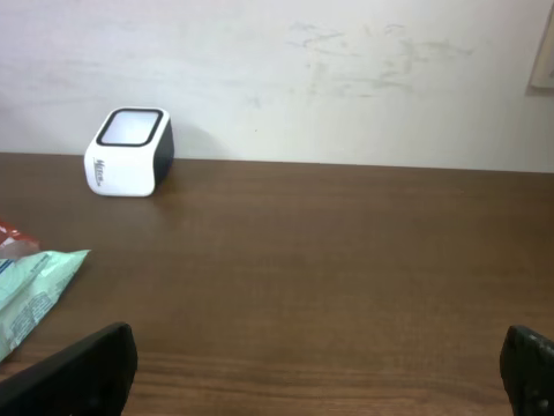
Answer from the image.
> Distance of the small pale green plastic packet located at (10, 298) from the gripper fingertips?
298 millimeters
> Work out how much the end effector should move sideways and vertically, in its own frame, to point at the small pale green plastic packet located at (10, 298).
left by 232 millimeters, down by 109 millimeters
